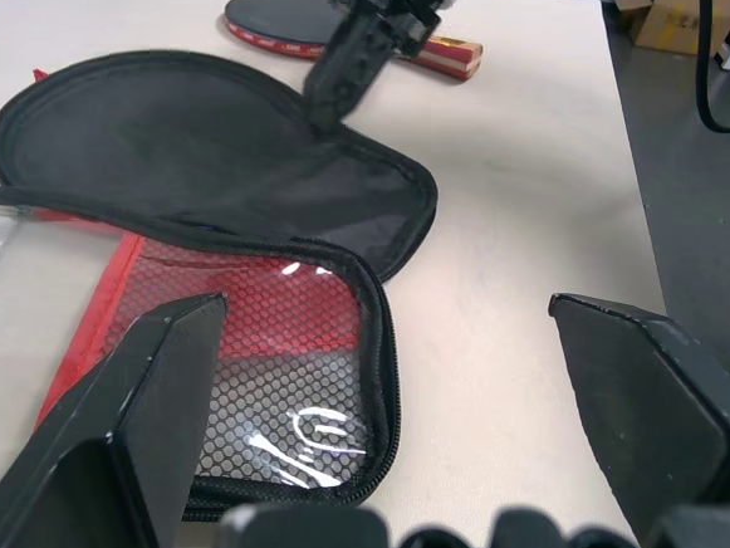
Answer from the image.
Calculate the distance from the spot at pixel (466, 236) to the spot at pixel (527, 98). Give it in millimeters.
198

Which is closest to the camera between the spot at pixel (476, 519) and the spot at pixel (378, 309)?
spot at pixel (476, 519)

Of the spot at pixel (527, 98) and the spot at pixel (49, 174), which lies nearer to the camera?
spot at pixel (49, 174)

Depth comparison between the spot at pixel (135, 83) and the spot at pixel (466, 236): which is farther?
spot at pixel (135, 83)

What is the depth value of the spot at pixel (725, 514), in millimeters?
54

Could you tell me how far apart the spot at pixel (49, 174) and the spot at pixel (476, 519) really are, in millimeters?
279

